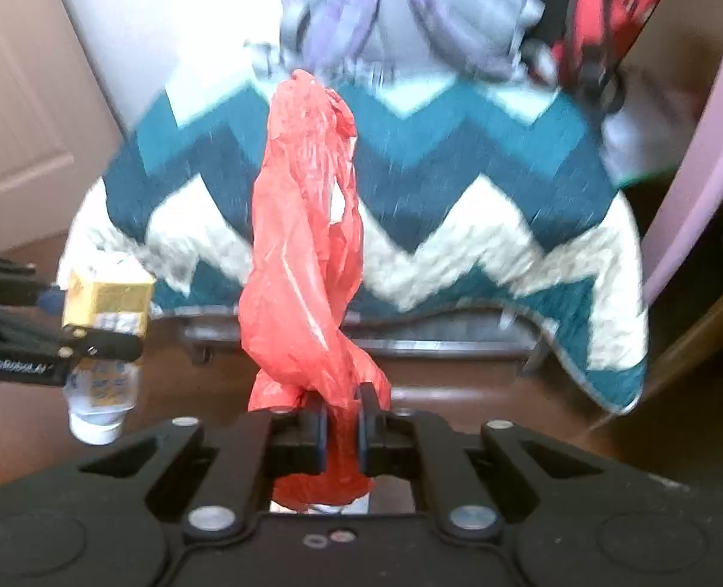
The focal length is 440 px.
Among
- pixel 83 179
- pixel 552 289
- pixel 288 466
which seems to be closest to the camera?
pixel 288 466

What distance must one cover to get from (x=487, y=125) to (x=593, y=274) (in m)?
0.198

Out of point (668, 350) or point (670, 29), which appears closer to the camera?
point (668, 350)

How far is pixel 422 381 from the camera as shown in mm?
691

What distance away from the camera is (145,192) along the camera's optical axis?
43.3cm

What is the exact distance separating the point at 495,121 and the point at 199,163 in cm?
33.3

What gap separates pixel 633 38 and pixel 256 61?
0.510 m

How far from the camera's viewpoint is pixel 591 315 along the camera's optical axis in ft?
1.459

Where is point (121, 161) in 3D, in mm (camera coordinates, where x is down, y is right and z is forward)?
(-164, -297, 474)

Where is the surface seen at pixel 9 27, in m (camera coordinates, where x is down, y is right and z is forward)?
(-0.511, -0.669, 0.522)

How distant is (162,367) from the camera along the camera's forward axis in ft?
2.443

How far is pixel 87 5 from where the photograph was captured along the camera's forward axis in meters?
0.609

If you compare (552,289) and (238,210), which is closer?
(238,210)

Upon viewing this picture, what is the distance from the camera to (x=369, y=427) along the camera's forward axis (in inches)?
3.96

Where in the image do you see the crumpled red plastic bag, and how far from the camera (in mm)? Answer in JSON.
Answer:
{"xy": [306, 264], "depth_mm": 124}

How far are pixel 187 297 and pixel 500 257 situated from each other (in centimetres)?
37.7

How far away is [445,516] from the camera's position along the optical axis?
5.7 centimetres

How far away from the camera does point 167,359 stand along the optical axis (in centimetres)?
75.4
